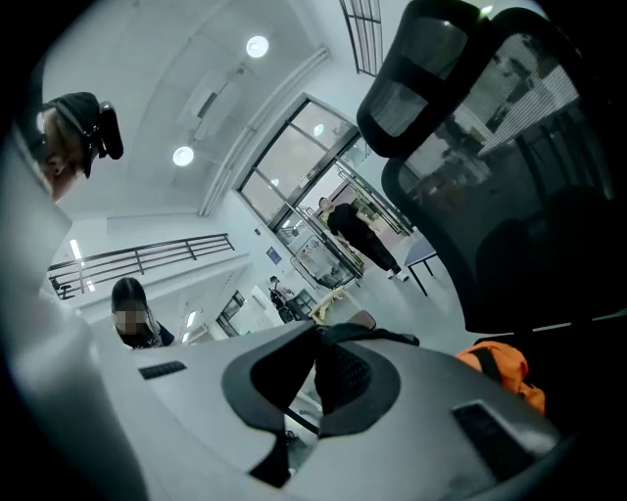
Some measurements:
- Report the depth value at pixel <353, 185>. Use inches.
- It's about 142.4 inches away.
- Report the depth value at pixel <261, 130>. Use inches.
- It's about 132.9 inches away.
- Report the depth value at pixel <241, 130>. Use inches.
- It's about 134.9 inches away.
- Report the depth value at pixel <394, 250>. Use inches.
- It's about 123.1 inches away.
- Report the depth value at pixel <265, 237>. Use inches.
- It's about 155.5 inches away.
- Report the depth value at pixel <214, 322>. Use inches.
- It's about 238.6 inches away.
